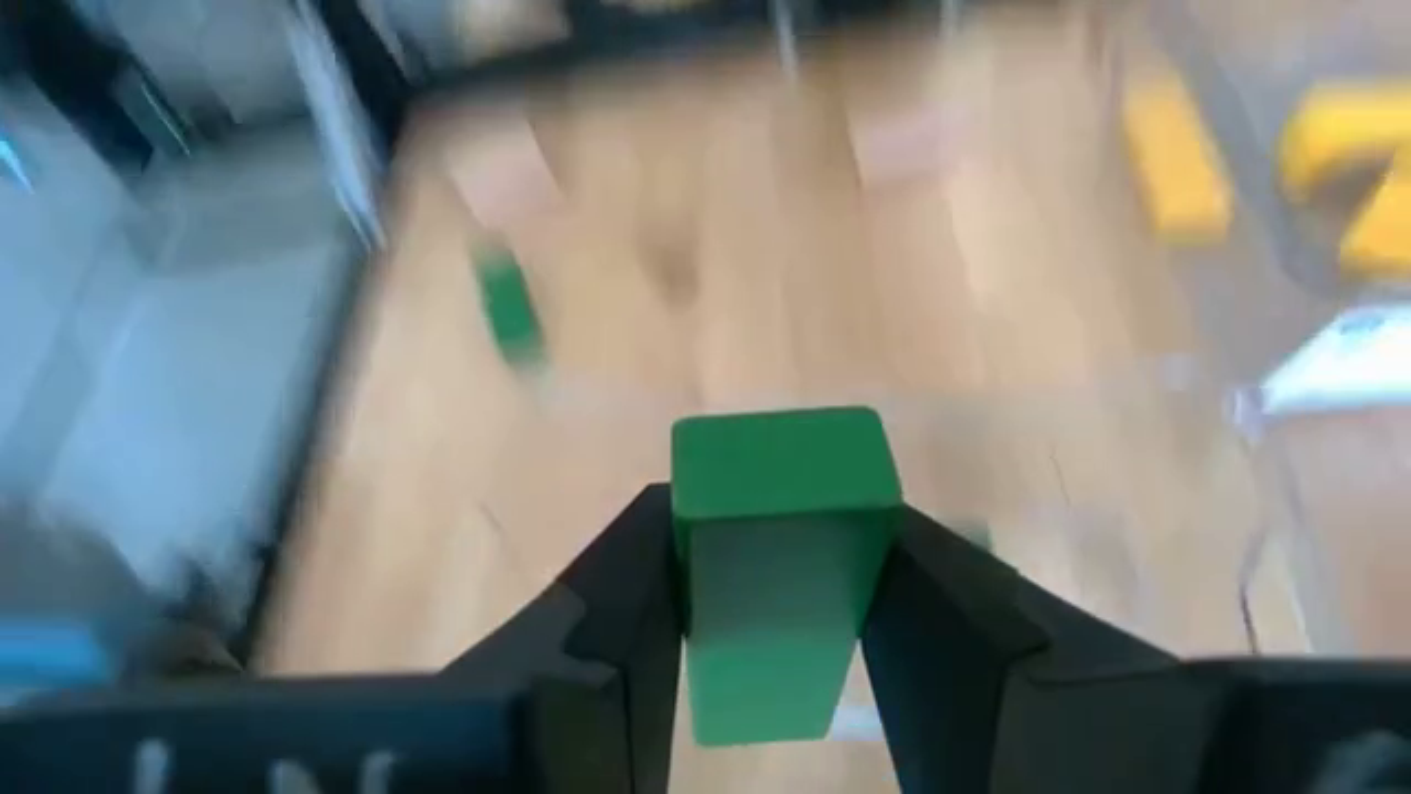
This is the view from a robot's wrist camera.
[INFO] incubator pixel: No incubator visible
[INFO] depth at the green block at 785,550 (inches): 3.2
